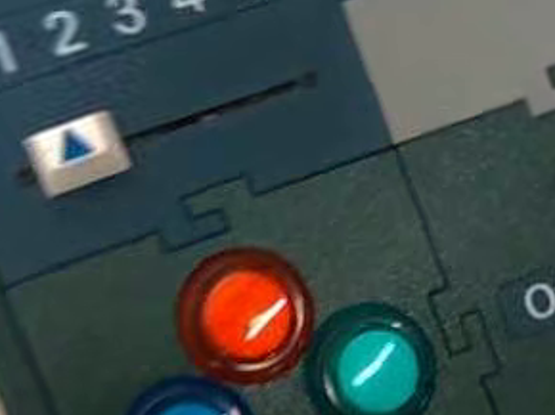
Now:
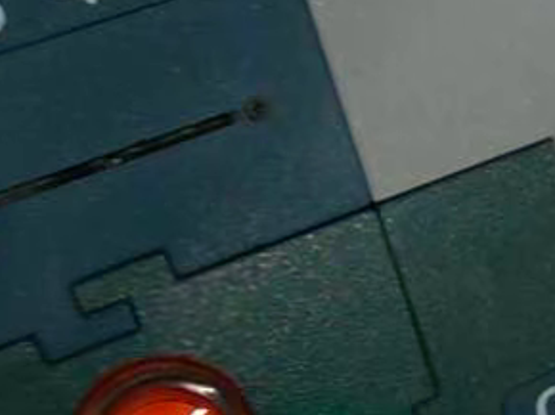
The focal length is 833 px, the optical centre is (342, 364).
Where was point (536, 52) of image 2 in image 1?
[508, 40]
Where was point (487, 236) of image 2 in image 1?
[478, 169]
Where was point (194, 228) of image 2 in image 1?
[267, 160]
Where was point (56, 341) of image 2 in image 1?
[172, 236]
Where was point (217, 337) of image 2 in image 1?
[282, 237]
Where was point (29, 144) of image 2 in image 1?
[157, 102]
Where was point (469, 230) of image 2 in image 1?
[465, 165]
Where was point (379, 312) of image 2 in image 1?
[400, 223]
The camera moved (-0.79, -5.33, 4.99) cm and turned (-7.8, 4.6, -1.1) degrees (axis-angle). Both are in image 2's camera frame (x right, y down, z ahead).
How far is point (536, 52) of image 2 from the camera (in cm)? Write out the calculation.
In image 1: (508, 40)
Lens distortion: small
With the camera's turn undone = (508, 40) rotated by (7.8, -4.6, 1.1) degrees = (455, -90)
Shift in y = -90 - 52 = -142 px
Pixels from centre = -90 - 364 = -454 px
Depth = (focal length · move down - pixels from centre · move ahead) / shift = (833 · (-5.33) - (-454) · 4.99) / (-142) = (-4439.89 - (-2265.46)) / (-142) = -2174.43 / (-142) = 15.3 cm
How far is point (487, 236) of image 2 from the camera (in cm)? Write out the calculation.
In image 1: (478, 169)
Lens distortion: small
With the camera's turn undone = (478, 169) rotated by (7.8, -4.6, 1.1) degrees = (419, 49)
Shift in y = 49 - 236 = -187 px
Pixels from centre = 49 - 364 = -315 px
Depth = (focal length · move down - pixels from centre · move ahead) / shift = (833 · (-5.33) - (-315) · 4.99) / (-187) = (-4439.89 - (-1571.85)) / (-187) = -2868.04 / (-187) = 15.3 cm
